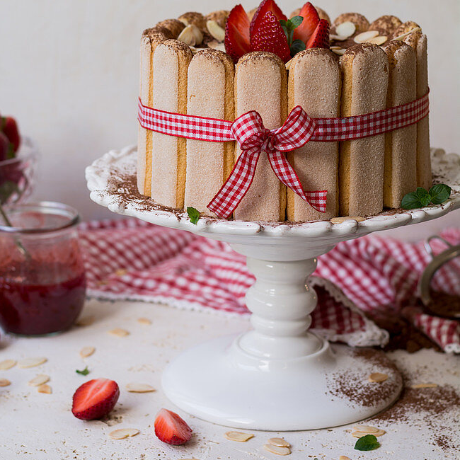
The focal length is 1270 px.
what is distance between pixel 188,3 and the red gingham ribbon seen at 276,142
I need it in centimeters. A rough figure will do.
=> 40 centimeters or so.
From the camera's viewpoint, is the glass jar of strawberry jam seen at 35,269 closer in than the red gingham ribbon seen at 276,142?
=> Nope.
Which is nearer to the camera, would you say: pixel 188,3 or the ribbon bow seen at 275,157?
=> The ribbon bow seen at 275,157.
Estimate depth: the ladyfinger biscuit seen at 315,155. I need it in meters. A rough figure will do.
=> About 0.73 meters from the camera.
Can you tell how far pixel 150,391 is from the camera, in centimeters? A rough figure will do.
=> It's 82 centimeters away.
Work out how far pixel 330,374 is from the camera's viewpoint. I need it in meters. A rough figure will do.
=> Roughly 0.81 meters.
